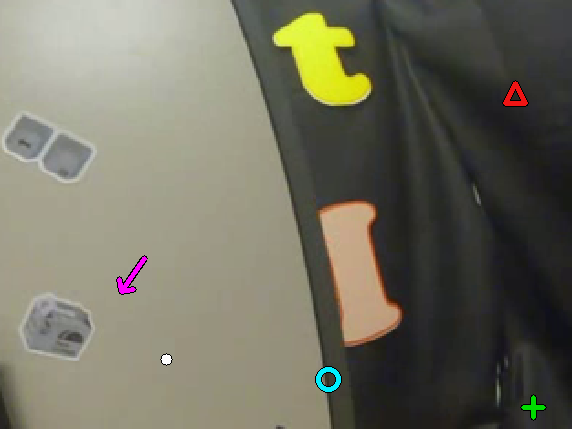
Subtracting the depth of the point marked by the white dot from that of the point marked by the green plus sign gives 59.2cm.
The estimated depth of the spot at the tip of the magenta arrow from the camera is 27.9cm.
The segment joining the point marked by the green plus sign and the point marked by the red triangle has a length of 73.3cm.
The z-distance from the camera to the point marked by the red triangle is 82.5cm.
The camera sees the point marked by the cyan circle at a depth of 30.2cm.
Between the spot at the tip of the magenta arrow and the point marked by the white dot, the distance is 5.8cm.
